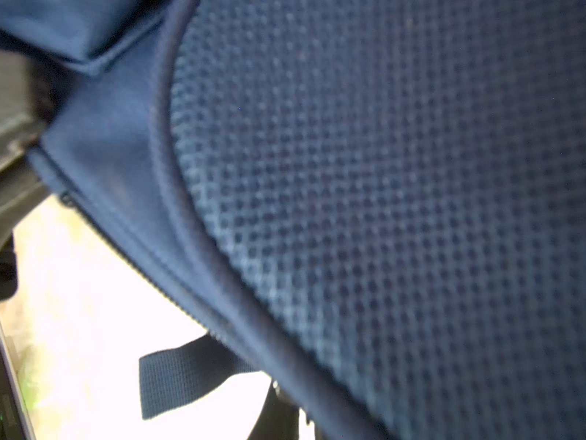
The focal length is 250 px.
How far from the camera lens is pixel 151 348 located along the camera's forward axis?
0.17 meters

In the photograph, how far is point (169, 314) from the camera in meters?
0.17

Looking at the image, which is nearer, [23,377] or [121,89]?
[121,89]

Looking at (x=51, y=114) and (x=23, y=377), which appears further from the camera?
(x=23, y=377)

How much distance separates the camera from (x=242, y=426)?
5.27 inches

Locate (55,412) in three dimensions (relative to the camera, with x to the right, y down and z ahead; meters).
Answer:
(-0.204, 0.154, 0.219)

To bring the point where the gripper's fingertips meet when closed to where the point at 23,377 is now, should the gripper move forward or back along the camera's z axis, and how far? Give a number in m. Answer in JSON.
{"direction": "forward", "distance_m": 0.160}

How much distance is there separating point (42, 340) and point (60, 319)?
1.47 inches

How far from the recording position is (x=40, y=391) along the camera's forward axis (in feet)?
0.78

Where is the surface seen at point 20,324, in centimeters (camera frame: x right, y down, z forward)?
(-29.4, 10.5, 27.7)

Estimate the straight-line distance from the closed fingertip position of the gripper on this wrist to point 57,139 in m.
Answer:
0.10

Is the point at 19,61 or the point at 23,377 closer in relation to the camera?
the point at 19,61

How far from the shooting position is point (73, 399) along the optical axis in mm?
208

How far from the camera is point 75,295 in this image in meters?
0.23

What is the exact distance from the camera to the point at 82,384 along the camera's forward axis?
20.5 cm

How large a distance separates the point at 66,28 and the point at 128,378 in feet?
0.66

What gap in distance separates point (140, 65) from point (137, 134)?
15 millimetres

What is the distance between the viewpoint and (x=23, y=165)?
61 millimetres

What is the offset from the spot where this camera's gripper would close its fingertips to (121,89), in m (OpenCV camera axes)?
(-0.044, -0.079, -0.036)

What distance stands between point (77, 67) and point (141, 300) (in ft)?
0.54

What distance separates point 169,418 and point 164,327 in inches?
1.97

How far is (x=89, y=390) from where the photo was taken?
7.83 inches

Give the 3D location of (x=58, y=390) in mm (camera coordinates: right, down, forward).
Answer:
(-204, 138, 221)
